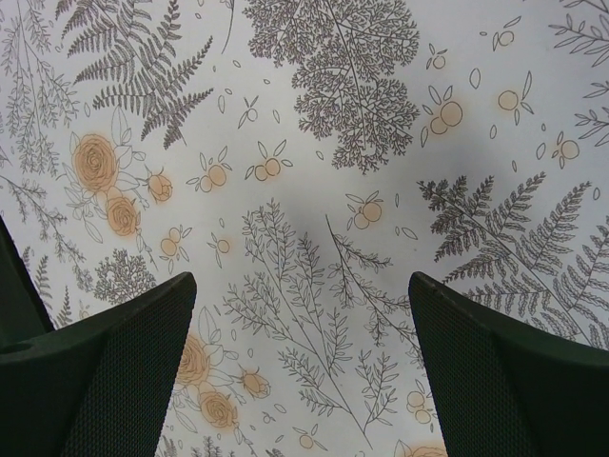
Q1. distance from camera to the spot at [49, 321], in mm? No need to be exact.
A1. I'd say 299 millimeters.

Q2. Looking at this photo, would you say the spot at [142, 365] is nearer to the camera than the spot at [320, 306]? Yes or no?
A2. yes

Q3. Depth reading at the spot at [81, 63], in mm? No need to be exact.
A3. The camera is 246 millimeters from the spot at [81, 63].

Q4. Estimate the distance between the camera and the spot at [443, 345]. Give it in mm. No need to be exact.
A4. It's about 113 millimeters away.

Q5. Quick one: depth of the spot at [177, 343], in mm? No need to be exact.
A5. 128 millimeters or so.

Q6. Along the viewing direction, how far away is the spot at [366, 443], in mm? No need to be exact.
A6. About 217 millimeters.

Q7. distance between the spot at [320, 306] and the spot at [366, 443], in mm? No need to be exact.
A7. 86 millimeters

